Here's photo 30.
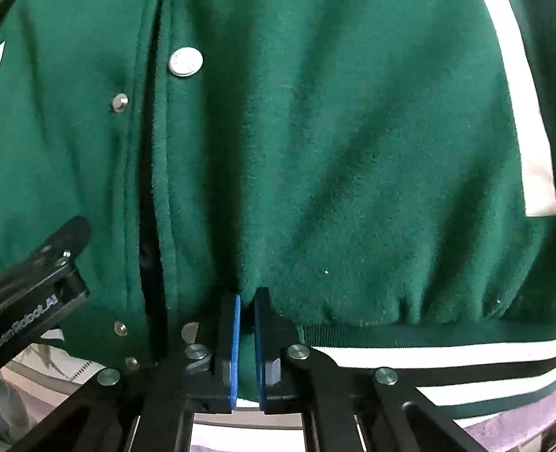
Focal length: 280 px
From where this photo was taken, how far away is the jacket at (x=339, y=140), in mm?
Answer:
93 mm
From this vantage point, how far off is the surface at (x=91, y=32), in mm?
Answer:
79 mm
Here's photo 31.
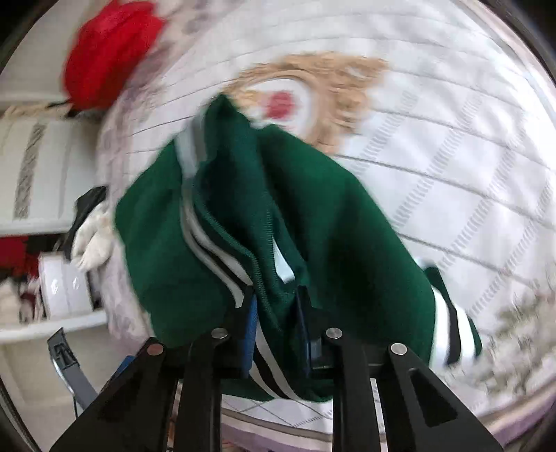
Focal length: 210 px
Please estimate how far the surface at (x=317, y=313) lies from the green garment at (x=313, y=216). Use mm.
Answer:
58 mm
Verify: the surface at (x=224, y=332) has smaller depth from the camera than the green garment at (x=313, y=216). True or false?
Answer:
true
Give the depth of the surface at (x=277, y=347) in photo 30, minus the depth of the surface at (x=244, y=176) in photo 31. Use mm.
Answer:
-41 mm
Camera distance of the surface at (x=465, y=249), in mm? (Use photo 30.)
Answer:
101 mm
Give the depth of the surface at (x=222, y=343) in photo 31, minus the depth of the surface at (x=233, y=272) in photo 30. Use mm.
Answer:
-29 mm
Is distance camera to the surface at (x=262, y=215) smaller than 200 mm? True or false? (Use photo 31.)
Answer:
true
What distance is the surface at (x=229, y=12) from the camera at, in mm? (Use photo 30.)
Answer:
79 mm
